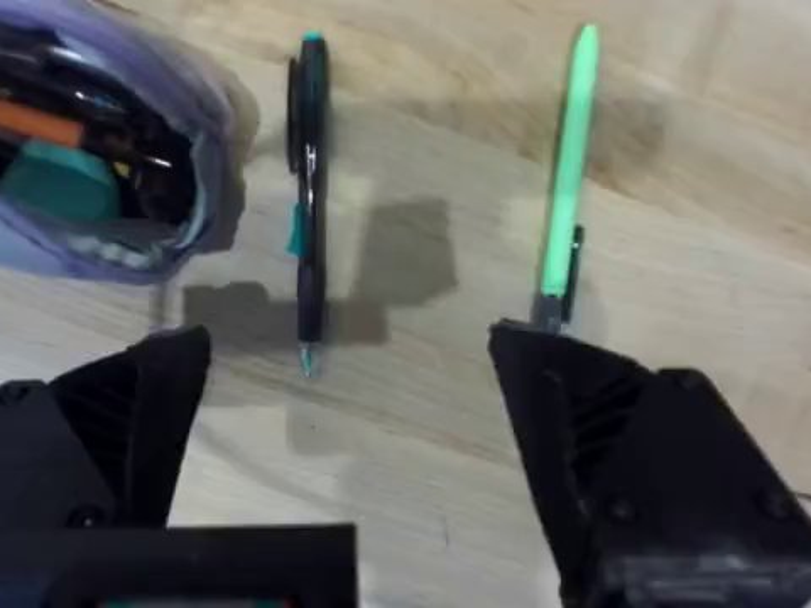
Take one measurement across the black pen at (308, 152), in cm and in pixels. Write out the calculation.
Real size ≈ 14.5 cm
Opposite edges: (308, 32), (308, 374)
Apparent size = 374 − 32 = 342 px
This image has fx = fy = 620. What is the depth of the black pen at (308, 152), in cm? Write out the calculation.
Depth = focal length × real size / apparent size = 620 × 14.5 / 342 = 26.3 cm
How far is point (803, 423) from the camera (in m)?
0.295
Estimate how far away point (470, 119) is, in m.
0.265
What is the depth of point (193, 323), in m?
0.279
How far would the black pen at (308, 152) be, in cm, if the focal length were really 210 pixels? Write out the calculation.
Depth = focal length × real size / apparent size = 210 × 14.5 / 342 = 8.9 cm
